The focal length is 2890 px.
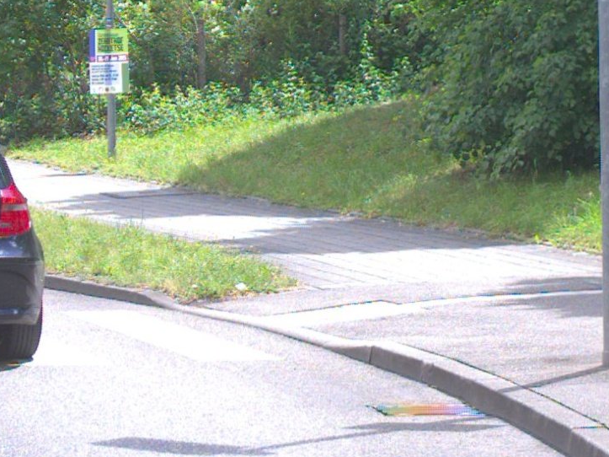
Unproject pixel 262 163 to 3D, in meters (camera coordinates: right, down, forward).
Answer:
(-0.49, -0.77, 34.23)

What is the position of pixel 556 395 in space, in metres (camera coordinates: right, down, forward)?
(1.20, 0.79, 13.87)

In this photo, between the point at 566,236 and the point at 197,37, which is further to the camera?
the point at 197,37

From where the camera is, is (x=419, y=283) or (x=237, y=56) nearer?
(x=419, y=283)

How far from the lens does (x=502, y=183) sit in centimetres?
2747

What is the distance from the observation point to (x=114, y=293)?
71.8 feet

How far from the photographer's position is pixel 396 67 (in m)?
43.8

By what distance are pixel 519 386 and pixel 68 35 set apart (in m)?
30.3

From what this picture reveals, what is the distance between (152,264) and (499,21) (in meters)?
6.66

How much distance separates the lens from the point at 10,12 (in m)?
43.5

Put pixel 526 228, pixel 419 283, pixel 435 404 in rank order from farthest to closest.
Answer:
pixel 526 228
pixel 419 283
pixel 435 404

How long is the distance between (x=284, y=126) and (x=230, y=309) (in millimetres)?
16460

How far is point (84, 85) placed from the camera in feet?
145

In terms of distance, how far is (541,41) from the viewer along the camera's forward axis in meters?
27.2

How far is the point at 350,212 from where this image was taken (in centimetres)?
2917

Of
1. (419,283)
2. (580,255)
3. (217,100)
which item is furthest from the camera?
(217,100)

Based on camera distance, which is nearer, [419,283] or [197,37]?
[419,283]

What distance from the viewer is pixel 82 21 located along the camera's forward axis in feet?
143

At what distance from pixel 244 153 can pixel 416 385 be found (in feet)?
66.0

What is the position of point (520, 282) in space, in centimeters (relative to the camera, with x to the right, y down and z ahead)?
(152, 38, 2045)

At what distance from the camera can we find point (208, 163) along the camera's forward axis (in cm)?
3496

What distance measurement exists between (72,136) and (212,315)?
24.2 m

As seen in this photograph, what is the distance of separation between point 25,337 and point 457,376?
261 centimetres
